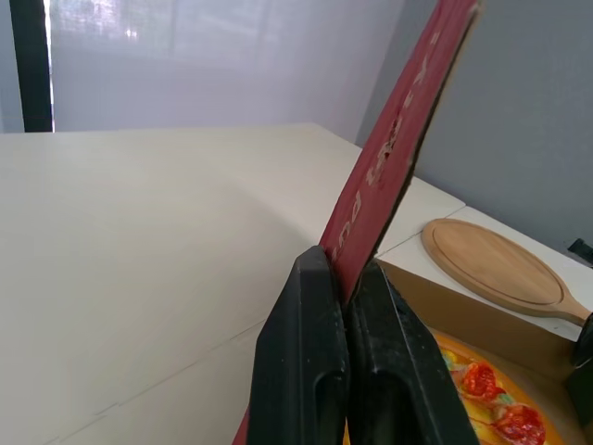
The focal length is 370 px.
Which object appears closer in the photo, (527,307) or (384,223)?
(384,223)

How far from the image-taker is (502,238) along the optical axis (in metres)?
0.558

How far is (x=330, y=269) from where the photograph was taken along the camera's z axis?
0.077m

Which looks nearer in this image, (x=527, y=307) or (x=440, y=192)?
(x=527, y=307)

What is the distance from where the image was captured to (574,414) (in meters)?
0.287

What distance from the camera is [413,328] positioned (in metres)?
0.065

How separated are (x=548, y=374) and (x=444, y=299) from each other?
0.109 metres

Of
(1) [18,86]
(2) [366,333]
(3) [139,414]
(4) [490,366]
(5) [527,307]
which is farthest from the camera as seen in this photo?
(1) [18,86]

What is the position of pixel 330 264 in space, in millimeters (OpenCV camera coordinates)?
(7, 9, 80)

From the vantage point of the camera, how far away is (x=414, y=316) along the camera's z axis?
0.067m

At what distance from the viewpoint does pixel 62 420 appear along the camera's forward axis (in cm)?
19.4

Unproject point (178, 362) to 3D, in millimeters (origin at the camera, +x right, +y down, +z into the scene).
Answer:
(-78, 91, 240)

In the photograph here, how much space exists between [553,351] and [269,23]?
79.3cm

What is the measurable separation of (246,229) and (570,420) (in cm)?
32.5

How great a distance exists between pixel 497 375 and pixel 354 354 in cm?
26.9

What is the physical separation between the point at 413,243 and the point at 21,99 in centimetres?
65.3

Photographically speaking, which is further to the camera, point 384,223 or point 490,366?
point 490,366

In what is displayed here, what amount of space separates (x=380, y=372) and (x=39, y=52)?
72.6cm

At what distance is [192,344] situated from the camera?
0.834ft

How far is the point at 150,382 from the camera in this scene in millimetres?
224

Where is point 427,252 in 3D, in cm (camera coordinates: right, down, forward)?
(16.7, 3.6, 47.0)

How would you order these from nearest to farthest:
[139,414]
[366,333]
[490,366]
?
[366,333] → [139,414] → [490,366]

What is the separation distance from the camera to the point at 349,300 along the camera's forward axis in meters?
0.068
